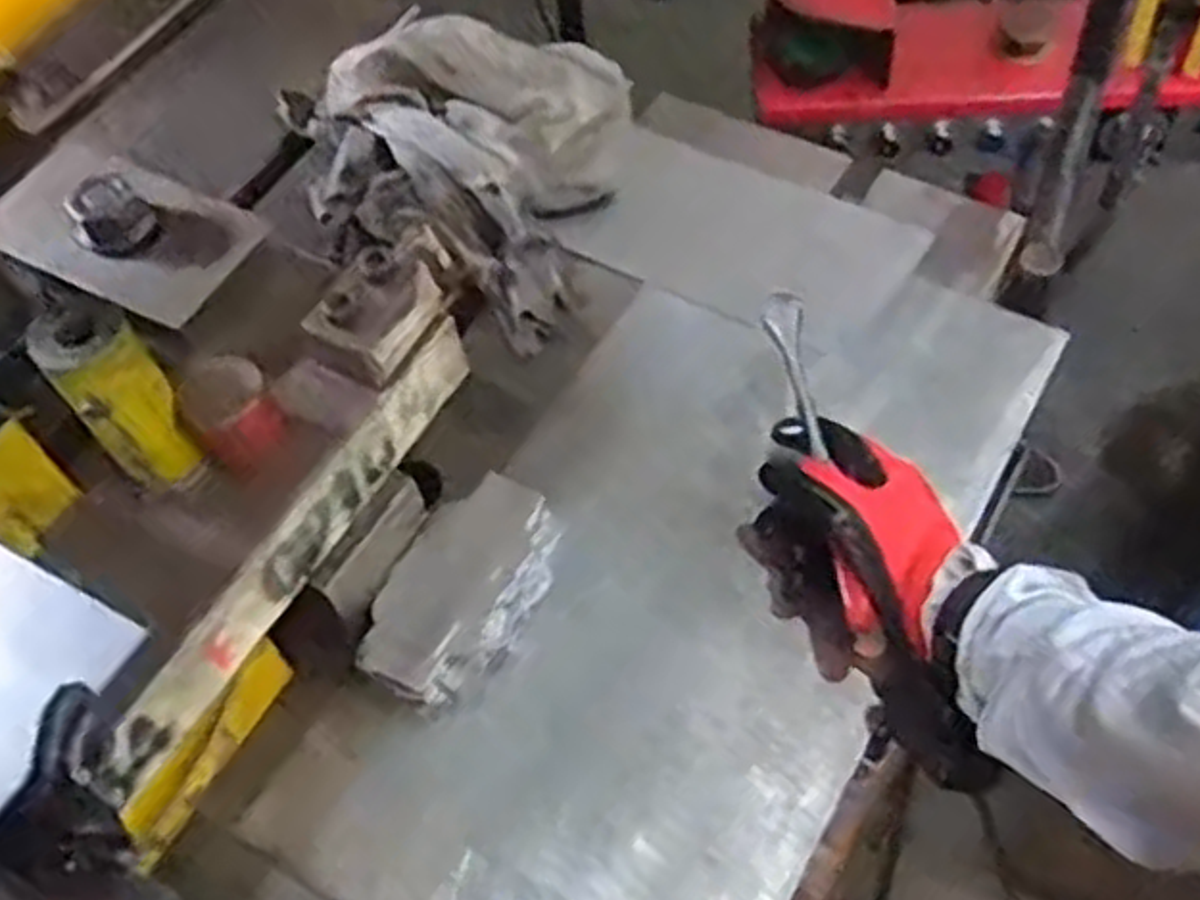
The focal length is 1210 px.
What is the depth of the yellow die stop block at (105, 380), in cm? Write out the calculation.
Edge pixels: (50, 301), (193, 481)
Real size: about 10.4 cm
Size in pixels = sqrt((193 - 50)^2 + (481 - 301)^2) = 230 px
Depth = focal length * real size / size in pixels = 1210 * 10.4 / 230 = 54.7 cm
